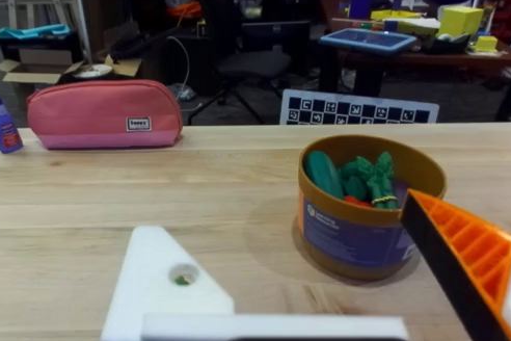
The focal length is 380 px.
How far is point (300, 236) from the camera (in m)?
0.429
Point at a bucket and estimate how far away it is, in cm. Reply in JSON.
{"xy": [367, 212], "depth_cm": 31.4}
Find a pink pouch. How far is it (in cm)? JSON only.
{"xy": [103, 114], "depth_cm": 57.2}
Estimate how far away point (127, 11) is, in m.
3.701
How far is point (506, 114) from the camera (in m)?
2.555
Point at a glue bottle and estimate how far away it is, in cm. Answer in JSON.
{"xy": [0, 119], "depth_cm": 58.4}
